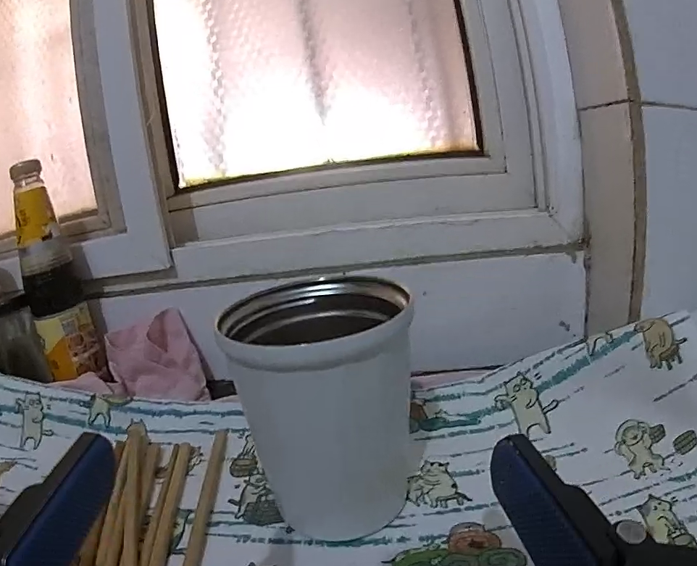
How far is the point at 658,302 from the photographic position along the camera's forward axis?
0.25 m

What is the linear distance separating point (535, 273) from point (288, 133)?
0.887 ft

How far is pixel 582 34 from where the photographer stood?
0.26 m

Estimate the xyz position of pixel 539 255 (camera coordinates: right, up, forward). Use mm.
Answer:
(155, 24, 337)

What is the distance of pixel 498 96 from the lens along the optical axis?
37.0cm

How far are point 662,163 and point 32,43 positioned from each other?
0.61 metres

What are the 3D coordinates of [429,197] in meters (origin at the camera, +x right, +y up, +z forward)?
(0.076, 0.079, 0.404)

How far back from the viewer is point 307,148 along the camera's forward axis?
433mm

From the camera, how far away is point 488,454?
0.25 m

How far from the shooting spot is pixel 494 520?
197mm

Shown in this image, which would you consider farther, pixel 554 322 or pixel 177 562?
pixel 554 322

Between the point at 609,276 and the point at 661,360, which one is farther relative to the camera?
the point at 609,276

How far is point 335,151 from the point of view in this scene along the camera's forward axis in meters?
0.43

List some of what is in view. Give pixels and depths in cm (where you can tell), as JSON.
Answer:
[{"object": "cloth", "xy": [635, 515]}, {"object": "cup", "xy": [327, 414], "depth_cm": 17.1}]

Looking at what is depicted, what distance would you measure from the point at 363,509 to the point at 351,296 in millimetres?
109

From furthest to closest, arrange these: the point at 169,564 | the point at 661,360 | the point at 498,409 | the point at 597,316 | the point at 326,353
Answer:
the point at 597,316, the point at 498,409, the point at 661,360, the point at 169,564, the point at 326,353

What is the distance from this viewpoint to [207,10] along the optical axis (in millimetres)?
391

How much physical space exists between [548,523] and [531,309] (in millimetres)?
296
